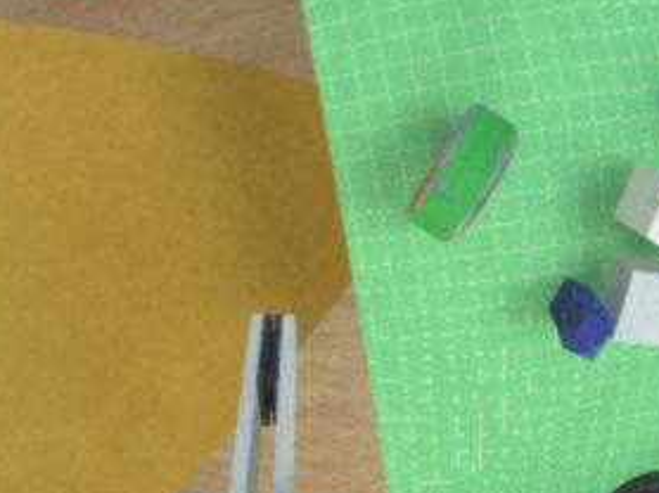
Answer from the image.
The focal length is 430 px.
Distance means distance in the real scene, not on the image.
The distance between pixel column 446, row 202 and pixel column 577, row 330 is 11.8cm.
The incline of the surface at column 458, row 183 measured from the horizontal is 2°.
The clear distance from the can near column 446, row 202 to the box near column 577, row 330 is 9.4cm.
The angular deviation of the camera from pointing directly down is 24°.
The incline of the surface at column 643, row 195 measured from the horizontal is 90°.
